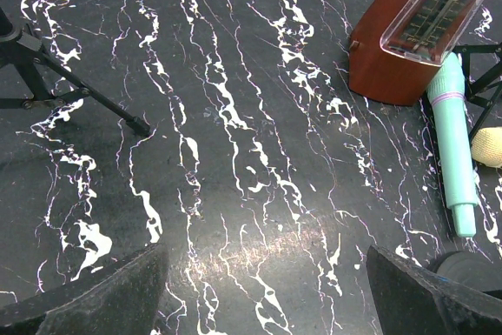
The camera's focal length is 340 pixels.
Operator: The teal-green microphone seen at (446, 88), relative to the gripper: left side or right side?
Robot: right
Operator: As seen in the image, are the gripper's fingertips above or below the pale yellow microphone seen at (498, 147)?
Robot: below
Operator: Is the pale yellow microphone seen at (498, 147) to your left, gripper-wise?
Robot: nope
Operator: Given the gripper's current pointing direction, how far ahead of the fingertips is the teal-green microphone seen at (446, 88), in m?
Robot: around 0.299 meters
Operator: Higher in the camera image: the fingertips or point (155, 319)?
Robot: the fingertips
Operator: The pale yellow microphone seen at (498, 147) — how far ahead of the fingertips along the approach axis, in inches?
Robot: around 9.1 inches
